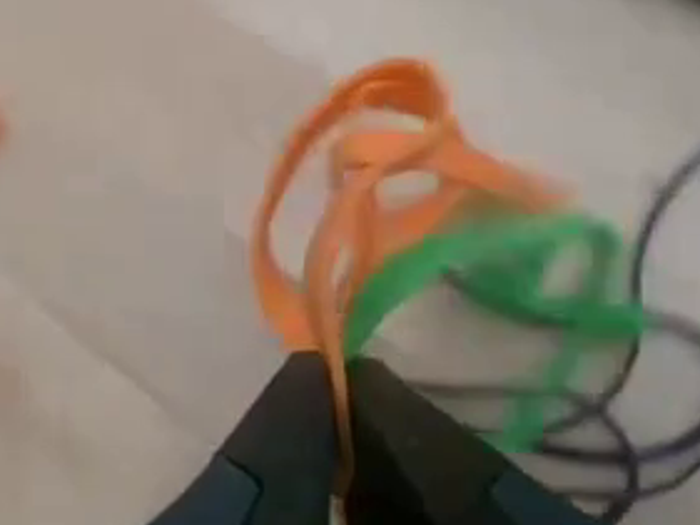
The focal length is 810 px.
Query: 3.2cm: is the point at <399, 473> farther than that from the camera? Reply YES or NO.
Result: YES
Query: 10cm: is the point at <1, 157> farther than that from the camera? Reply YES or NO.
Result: YES
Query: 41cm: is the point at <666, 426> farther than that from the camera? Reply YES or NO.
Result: NO
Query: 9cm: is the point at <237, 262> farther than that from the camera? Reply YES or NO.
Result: YES
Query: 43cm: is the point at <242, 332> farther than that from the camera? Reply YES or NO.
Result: NO
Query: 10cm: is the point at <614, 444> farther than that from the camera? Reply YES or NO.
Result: YES
